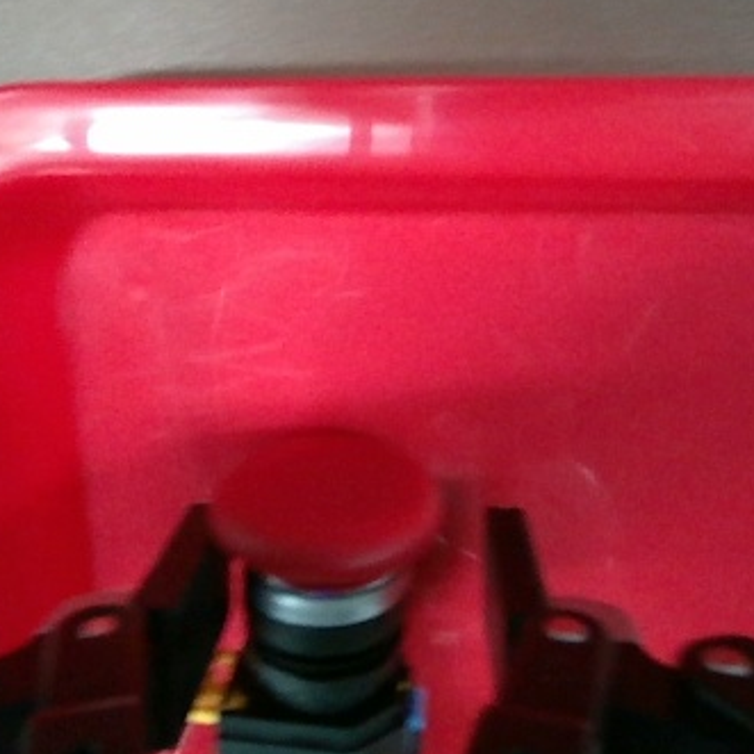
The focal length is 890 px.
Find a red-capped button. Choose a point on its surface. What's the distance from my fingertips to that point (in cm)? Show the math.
Where the fingertips would meet: pixel (354, 587), depth: about 16.4 cm
Red-capped button: pixel (324, 506), depth: about 14.1 cm
Ahead = object depth - fingertip depth = 14.1 - 16.4 = -2.3 cm
Right of the fingertips: about -0.3 cm
Down from the fingertips: about -2.2 cm
Total distance = sqrt(ahead^2 + right^2 + down^2) = sqrt((-2.3)^2 + (-0.3)^2 + (-2.2)^2) = 3.2 cm
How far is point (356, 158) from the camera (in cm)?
12.7
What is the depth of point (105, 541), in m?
0.17
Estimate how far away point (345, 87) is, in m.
0.13
